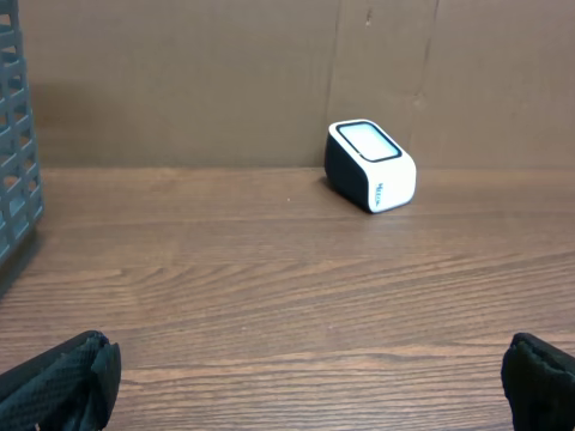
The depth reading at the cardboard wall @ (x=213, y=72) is 56.3 cm.
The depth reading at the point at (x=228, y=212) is 50.0 cm.
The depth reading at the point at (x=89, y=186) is 54.4 cm.
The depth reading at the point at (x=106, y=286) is 36.5 cm.
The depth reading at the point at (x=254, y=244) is 43.7 cm.
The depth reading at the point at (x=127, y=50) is 53.9 cm.
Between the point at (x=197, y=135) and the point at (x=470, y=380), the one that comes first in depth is the point at (x=470, y=380).
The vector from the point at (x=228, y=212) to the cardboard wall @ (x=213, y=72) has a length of 21.4 cm.
